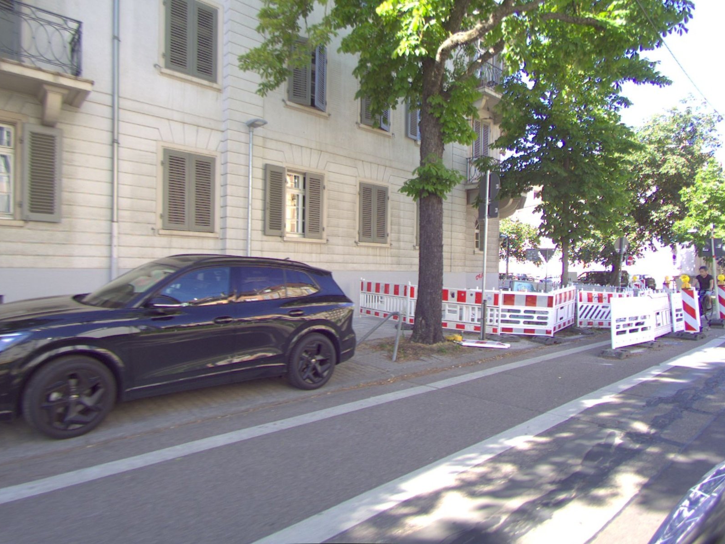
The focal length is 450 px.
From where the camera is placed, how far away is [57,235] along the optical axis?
8.12 metres

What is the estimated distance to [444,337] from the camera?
8.76m

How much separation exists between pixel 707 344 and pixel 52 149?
13755 millimetres

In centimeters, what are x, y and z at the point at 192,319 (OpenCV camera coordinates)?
(-176, 47, 458)

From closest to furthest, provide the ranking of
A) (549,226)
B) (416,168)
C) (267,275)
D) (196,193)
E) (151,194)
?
(267,275) < (416,168) < (151,194) < (196,193) < (549,226)

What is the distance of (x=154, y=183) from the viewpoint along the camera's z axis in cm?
927

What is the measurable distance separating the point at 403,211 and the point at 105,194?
8529 mm

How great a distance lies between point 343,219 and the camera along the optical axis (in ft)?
41.3

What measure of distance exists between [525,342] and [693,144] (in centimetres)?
3292

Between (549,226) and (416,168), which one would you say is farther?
(549,226)

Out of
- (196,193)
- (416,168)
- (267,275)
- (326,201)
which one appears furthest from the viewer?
(326,201)

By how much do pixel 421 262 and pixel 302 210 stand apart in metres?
4.34

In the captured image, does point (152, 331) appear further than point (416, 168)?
No

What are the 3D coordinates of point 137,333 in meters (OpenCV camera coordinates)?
(-2.14, 0.57, 4.20)

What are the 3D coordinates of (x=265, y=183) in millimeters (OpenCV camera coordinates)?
(-2356, -2070, 10779)

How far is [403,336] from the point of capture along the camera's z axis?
9003 mm

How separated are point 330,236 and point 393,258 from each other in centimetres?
256

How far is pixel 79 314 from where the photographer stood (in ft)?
13.0

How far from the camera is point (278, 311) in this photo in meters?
5.30

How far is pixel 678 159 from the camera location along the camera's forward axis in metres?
31.2

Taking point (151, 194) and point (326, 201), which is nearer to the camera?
point (151, 194)

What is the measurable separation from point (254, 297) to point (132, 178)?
5.28 metres

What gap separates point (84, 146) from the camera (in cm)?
839
